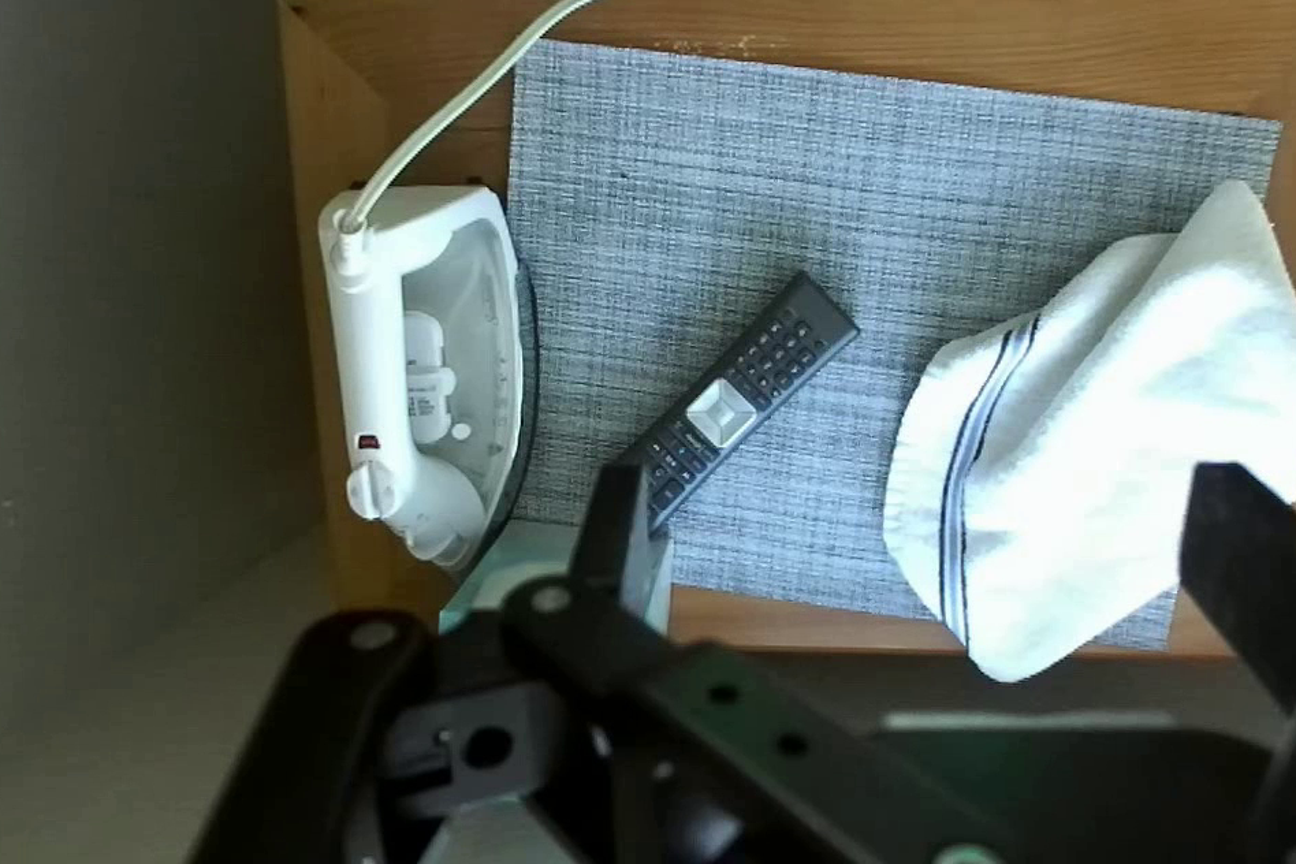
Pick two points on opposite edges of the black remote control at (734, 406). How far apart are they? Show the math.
Physical size ≈ 4.7 cm
Endpoints: (702, 374), (756, 428)
Size in the image = √((756 − 702)² + (428 − 374)²) = 76 px
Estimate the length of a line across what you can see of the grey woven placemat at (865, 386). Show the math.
Physical size ≈ 33.2 cm
Endpoints: (841, 606), (899, 80)
Size in the image = √((899 − 841)² + (606 − 80)²) = 529 px
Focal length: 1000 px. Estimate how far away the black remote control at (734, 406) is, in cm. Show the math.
Depth = focal length × physical size / size in the image = 1000 × 4.7 / 76 = 61.8 cm
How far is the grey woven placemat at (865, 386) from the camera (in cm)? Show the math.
Depth = focal length × physical size / size in the image = 1000 × 33.2 / 529 = 62.8 cm
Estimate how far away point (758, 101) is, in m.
0.599
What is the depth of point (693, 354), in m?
0.634
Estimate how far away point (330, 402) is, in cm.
67.2
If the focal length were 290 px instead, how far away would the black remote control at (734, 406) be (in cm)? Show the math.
Depth = focal length × physical size / size in the image = 290 × 4.7 / 76 = 17.9 cm
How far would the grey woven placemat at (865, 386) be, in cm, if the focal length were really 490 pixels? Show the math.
Depth = focal length × physical size / size in the image = 490 × 33.2 / 529 = 30.8 cm
